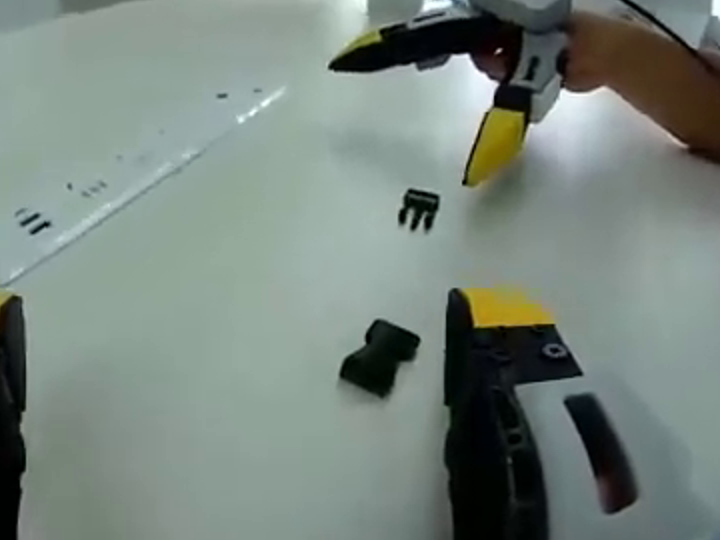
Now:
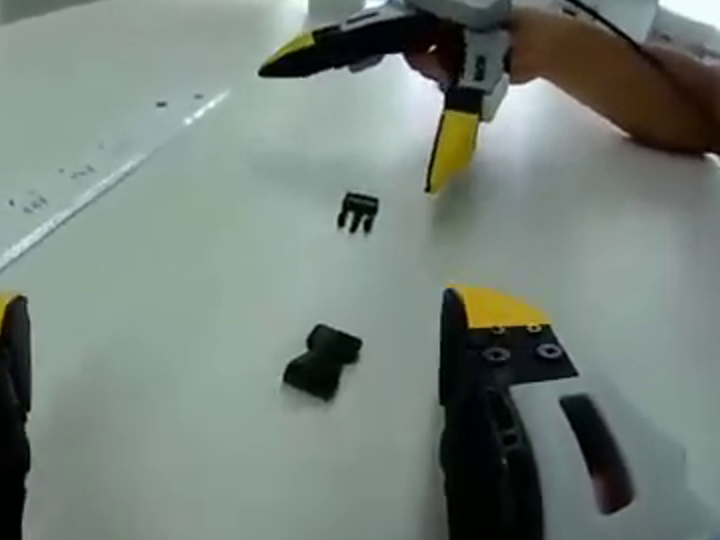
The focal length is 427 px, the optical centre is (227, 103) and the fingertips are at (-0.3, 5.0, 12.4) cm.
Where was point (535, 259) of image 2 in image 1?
[585, 262]
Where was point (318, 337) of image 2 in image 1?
[376, 332]
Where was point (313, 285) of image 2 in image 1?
[370, 280]
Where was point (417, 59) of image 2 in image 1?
[483, 60]
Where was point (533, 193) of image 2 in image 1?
[585, 197]
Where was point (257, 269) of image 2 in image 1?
[316, 261]
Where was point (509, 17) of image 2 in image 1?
[567, 19]
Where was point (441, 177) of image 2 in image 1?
[480, 171]
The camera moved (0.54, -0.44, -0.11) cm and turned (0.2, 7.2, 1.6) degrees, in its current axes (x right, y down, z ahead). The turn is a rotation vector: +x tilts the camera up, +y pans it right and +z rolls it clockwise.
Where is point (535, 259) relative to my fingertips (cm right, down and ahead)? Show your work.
Same point in image 1: (585, 262)
Lens distortion: too large to triangulate
Estimated depth ≈ 16.7 cm
Right of the camera ≈ 15.9 cm
Down from the camera ≈ 8.1 cm
From the fingertips = (right, down, depth) - fingertips = (15.9, 8.1, 16.7) - (-0.3, 5.0, 12.4) = (16.2, 3.1, 4.3) cm
Between the fingers? no
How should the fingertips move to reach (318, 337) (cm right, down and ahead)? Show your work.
Same point in image 1: (376, 332)
Lens distortion: too large to triangulate
Estimated depth ≈ 13.6 cm
Right of the camera ≈ 3.3 cm
Down from the camera ≈ 8.5 cm
From the fingertips = (right, down, depth) - fingertips = (3.3, 8.5, 13.6) - (-0.3, 5.0, 12.4) = (3.6, 3.5, 1.2) cm
Between the fingers? no
